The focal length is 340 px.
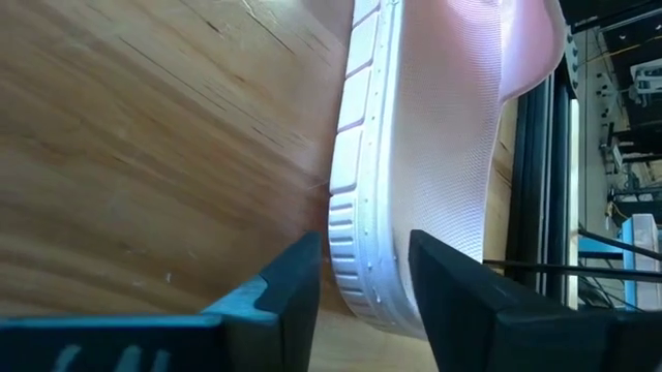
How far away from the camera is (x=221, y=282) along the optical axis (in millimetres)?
102

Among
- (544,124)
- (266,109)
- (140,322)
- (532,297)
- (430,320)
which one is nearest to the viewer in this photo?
(140,322)

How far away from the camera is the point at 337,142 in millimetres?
127

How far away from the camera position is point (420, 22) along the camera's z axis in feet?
0.527

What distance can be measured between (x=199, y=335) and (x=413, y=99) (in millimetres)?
141

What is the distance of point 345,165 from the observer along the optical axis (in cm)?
12.0

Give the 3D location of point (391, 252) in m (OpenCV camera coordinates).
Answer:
(0.017, 0.021, 0.106)

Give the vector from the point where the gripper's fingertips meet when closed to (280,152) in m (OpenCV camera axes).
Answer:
(-0.031, -0.031, 0.014)

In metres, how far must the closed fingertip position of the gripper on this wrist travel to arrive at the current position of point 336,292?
0.038

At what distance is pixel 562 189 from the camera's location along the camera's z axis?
276 mm

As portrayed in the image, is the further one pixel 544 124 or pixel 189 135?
pixel 544 124

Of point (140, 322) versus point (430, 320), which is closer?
point (140, 322)

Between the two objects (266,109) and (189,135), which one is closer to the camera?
(189,135)

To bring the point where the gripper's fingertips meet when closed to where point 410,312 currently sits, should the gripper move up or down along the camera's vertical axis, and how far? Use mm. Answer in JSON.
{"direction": "down", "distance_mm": 23}

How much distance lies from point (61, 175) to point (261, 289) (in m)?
0.055

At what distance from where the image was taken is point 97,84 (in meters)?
0.083

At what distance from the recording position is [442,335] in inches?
3.16

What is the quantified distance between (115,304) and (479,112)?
186 mm

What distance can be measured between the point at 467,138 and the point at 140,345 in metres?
0.177

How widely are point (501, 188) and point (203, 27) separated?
22.9 centimetres

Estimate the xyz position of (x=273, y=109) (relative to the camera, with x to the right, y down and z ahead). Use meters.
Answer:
(-0.023, -0.029, 0.122)

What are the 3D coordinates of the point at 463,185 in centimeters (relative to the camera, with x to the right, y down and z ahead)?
(6.7, -0.1, 17.6)

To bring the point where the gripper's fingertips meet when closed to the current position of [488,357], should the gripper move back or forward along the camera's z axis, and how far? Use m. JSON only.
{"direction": "back", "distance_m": 0.049}

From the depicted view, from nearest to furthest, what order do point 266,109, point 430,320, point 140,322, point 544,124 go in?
1. point 140,322
2. point 430,320
3. point 266,109
4. point 544,124

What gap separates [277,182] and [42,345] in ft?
0.286

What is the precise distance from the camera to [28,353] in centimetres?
3.6

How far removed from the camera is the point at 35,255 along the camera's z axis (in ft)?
0.237
